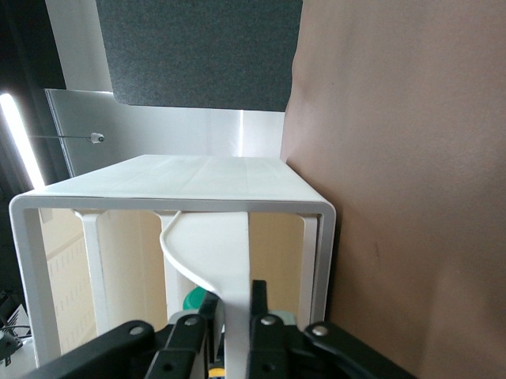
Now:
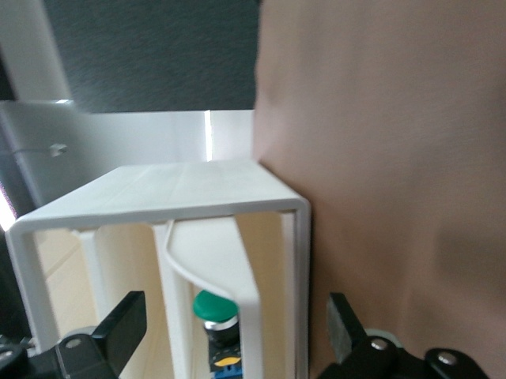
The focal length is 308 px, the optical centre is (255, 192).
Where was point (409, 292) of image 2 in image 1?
[458, 333]
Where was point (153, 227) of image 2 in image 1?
[161, 217]
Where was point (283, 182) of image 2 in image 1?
[309, 184]
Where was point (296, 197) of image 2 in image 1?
[321, 200]
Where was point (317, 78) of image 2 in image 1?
[358, 65]
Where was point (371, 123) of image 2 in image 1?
[423, 112]
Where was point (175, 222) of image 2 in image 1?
[181, 213]
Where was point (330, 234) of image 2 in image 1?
[356, 245]
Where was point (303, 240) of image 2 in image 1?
[325, 249]
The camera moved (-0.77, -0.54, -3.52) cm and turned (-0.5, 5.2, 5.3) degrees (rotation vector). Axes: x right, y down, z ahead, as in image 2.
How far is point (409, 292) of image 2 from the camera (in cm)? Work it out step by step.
In image 1: (458, 333)
Lens distortion: small
With the camera's turn undone = (458, 333) rotated by (0.5, -5.2, -5.3) degrees = (431, 305)
Parallax in x = 431 - 409 = 22 px
Pixels from centre = 431 - 255 = 176 px
Depth = (focal length * move right - pixels from centre * move ahead) / parallax = (308 * (-0.77) - 176 * (-3.52)) / 22 = (-237.16 - (-619.52)) / 22 = 382.36 / 22 = 17.4 cm
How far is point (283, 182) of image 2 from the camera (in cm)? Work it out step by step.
In image 1: (309, 184)
Lens distortion: small
With the camera's turn undone = (309, 184) rotated by (0.5, -5.2, -5.3) degrees = (280, 178)
Parallax in y = 178 - 182 = -4 px, too small to triangulate
Estimated depth ~ 45.2 cm
